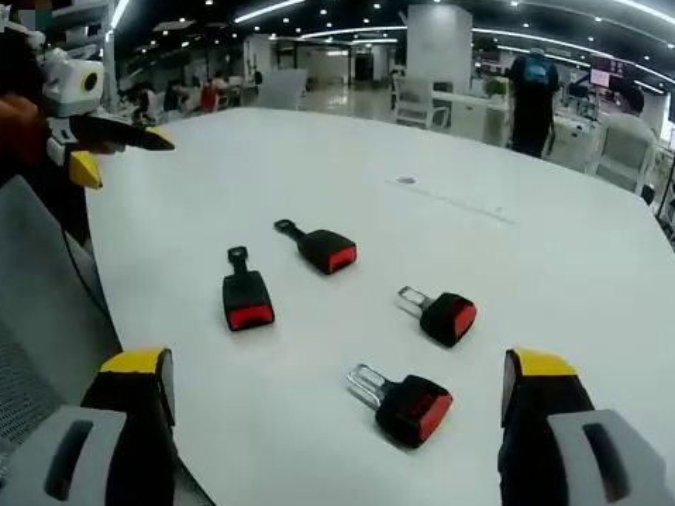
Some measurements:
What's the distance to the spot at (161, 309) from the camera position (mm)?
About 313 mm.
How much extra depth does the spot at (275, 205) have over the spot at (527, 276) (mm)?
About 184 mm.
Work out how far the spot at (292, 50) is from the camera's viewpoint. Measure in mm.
About 5663 mm.
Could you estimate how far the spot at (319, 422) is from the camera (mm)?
About 219 mm.
